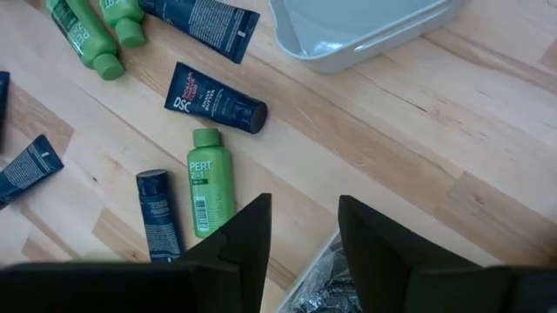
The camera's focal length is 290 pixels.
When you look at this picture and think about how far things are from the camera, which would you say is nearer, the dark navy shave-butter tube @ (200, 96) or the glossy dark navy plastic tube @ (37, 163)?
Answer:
dark navy shave-butter tube
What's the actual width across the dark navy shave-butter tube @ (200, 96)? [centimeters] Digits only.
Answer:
3.3
